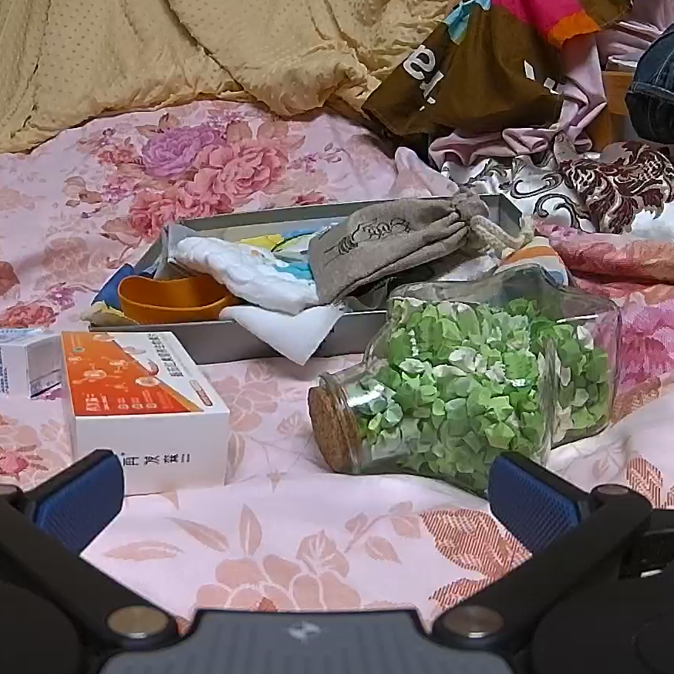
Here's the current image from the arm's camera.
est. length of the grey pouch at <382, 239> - 0.133 m.
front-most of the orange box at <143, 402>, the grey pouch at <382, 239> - The orange box.
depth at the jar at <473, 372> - 0.279 m.
